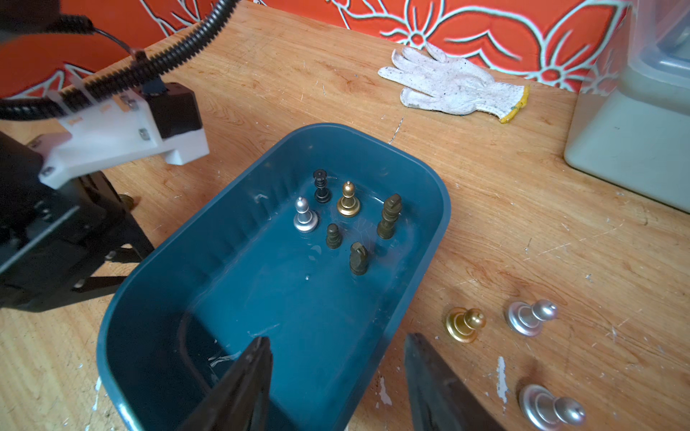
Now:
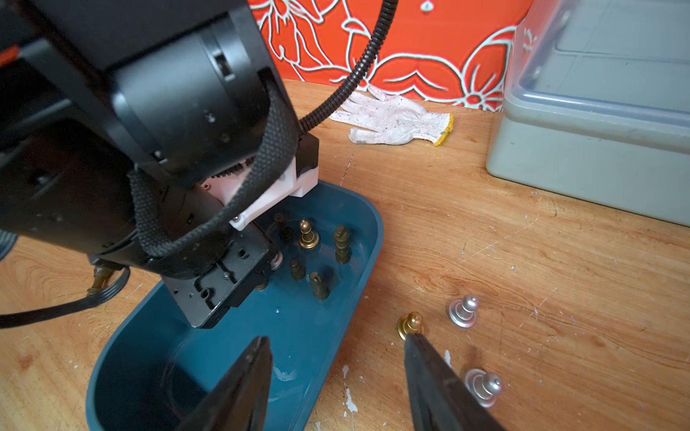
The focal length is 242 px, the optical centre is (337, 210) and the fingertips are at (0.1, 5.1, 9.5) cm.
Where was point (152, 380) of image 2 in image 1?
[167, 329]
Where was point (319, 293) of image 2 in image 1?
[357, 267]
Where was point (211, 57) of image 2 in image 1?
out of view
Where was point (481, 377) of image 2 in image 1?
[551, 399]
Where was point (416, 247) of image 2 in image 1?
[471, 234]
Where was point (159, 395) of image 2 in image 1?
[174, 347]
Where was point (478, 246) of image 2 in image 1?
[547, 245]
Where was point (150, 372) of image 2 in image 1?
[166, 320]
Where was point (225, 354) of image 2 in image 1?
[247, 315]
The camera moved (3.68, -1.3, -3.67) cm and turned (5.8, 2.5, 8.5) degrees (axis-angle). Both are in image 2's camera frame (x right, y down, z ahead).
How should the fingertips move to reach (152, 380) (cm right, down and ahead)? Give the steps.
Same point in image 1: (167, 329)
Lens distortion: small, but non-square pixels can throw off triangulation
Estimated depth: about 21.6 cm
Right of the camera: about -16.6 cm
Down from the camera: about 14.3 cm
From the fingertips = (right, down, depth) - fingertips = (-16.6, 14.3, 21.6) - (0.1, 5.1, 9.5) = (-16.7, 9.2, 12.1) cm
If I closed now, would that point be between the fingertips? no
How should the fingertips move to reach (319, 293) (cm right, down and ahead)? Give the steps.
Same point in image 1: (357, 267)
Lens distortion: small
Without the rotation = (357, 267) rotated by (-5.8, -2.5, -8.5) degrees = (357, 290)
Disparity in x = 357 - 319 = 38 px
Pixels from centre = 357 - 337 = 20 px
Depth = (focal length * move right - pixels from centre * move ahead) / disparity = (242 * 3.68 - 20 * (-3.67)) / 38 = (890.56 - (-73.4)) / 38 = 963.96 / 38 = 25.4 cm
Right of the camera: about -1.9 cm
Down from the camera: about 8.2 cm
From the fingertips = (right, down, depth) - fingertips = (-1.9, 8.2, 25.4) - (0.1, 5.1, 9.5) = (-2.0, 3.1, 15.9) cm
If I closed now, would that point be between the fingertips? no
